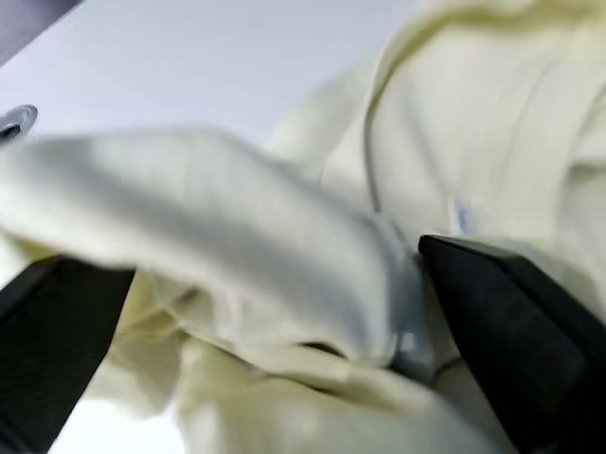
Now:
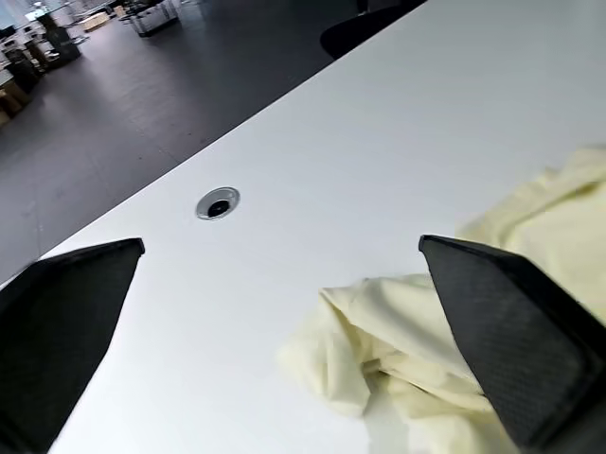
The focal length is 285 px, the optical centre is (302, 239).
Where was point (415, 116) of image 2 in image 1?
out of view
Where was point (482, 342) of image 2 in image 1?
on the gripper
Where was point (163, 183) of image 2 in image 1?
out of view
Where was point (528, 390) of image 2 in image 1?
on the gripper
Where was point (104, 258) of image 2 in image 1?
on the gripper
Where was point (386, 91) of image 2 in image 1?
out of view
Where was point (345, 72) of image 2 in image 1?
out of view
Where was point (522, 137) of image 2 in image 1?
out of view
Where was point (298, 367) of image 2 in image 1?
hidden
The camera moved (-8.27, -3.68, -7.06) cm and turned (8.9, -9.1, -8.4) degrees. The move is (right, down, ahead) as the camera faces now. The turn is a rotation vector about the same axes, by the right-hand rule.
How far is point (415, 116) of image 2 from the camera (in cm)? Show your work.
In image 1: out of view, so can't triangulate
Depth by eye ≈ 40.4 cm
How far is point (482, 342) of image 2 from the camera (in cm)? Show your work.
In image 1: it moves with the camera, so can't triangulate
Depth by eye ≈ 6.5 cm
